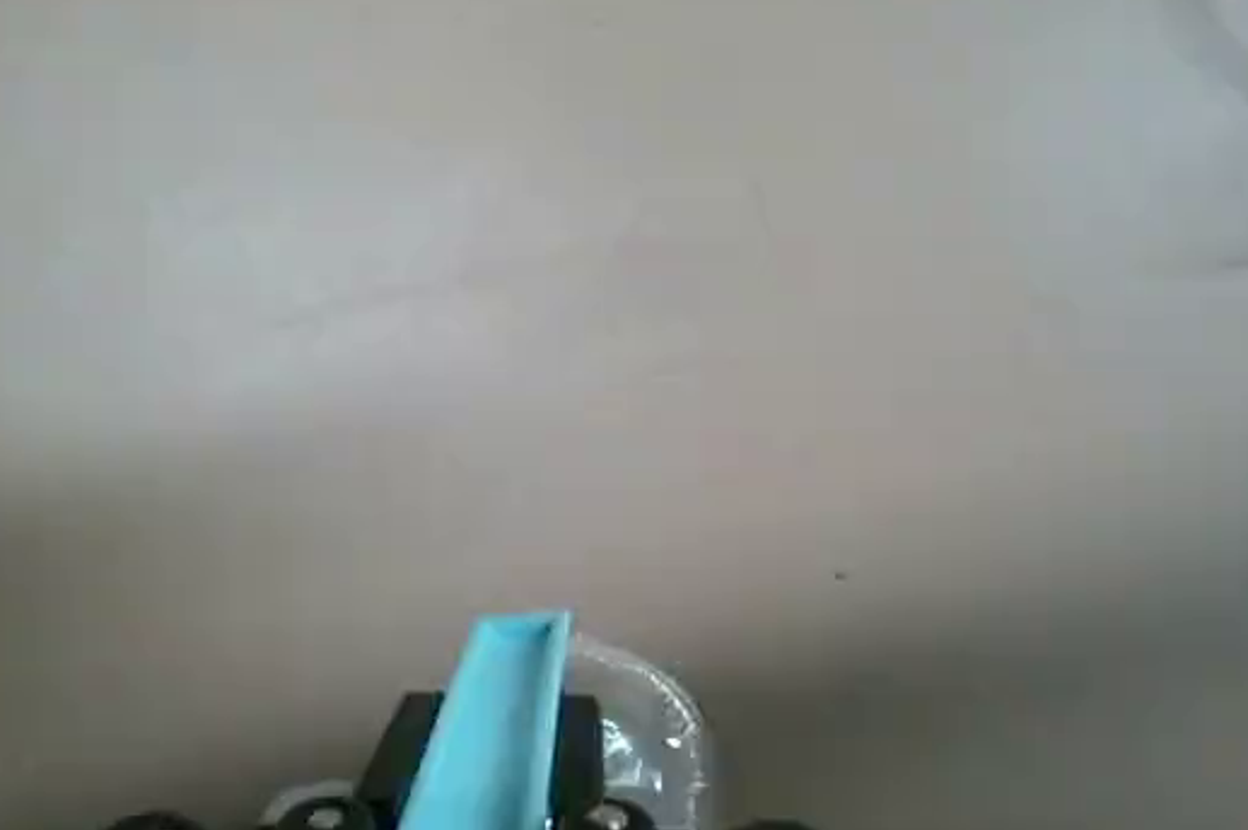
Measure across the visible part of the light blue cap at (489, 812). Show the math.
True size ≈ 1.8 cm
Opposite edges: (405, 803), (549, 819)
Apparent size = √((549 - 405)² + (819 - 803)²) = 145 px
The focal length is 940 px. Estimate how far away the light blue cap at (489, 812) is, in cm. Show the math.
Depth = focal length × true size / apparent size = 940 × 1.8 / 145 = 11.7 cm
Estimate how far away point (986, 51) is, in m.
0.46
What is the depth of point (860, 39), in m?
0.46
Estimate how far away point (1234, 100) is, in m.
0.45
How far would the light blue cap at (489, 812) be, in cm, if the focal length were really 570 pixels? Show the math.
Depth = focal length × true size / apparent size = 570 × 1.8 / 145 = 7.1 cm
